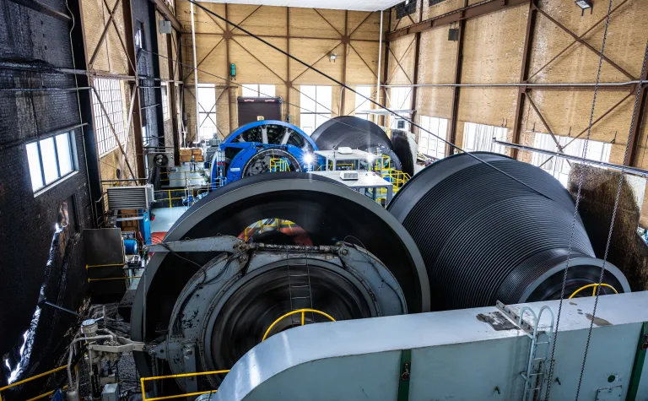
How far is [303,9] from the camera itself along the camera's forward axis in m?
22.3

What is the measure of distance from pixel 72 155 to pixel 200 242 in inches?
206

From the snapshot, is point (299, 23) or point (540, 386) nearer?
point (540, 386)

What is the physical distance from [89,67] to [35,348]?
5140mm

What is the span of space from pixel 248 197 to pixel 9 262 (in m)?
3.31

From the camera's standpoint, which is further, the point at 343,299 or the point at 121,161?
the point at 121,161

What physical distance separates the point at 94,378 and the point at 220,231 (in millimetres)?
1971

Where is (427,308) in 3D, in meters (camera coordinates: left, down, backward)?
(-1.23, 1.28, -5.11)

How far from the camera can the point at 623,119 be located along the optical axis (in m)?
9.98

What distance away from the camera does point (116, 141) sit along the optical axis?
34.8ft

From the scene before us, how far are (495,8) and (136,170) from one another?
1266 cm

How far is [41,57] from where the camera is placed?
6613mm

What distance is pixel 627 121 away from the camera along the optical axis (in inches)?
388

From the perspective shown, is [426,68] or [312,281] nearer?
[312,281]

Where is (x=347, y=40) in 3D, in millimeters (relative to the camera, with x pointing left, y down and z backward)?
(-1247, -8568, -23141)

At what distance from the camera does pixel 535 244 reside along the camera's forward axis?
500 cm

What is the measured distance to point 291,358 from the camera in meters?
2.40

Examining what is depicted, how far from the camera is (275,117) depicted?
20.9 metres

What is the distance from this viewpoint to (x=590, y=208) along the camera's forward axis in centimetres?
560

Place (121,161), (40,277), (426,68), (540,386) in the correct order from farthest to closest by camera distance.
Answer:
(426,68) > (121,161) > (40,277) > (540,386)

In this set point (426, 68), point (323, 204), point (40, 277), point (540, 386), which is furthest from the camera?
point (426, 68)

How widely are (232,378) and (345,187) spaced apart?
2624 mm

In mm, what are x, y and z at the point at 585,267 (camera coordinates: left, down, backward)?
(-2731, 697, -4504)
